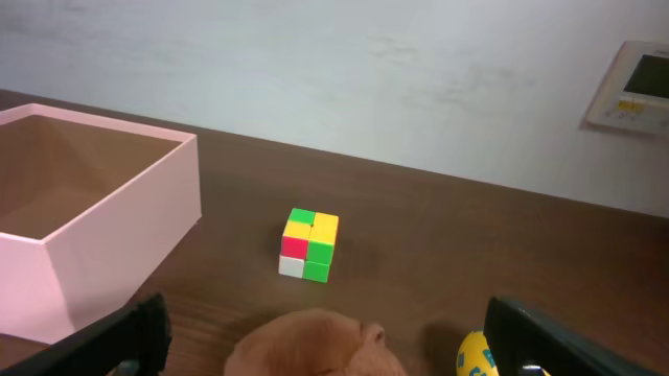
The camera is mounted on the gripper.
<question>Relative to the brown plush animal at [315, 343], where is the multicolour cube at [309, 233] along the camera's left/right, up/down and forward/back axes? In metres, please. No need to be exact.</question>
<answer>Left by 0.01 m, then up by 0.05 m, then forward by 0.12 m.</answer>
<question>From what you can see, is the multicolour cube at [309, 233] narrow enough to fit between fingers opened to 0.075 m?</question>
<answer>Yes.</answer>
